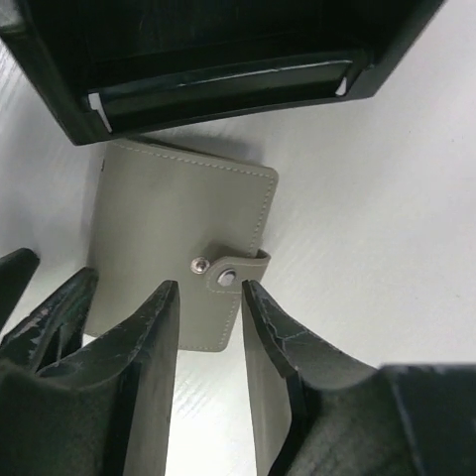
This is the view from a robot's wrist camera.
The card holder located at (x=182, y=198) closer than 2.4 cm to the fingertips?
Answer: Nope.
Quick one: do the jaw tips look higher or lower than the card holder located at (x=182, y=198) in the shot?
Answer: Lower.
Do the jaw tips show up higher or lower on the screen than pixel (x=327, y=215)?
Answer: Lower.
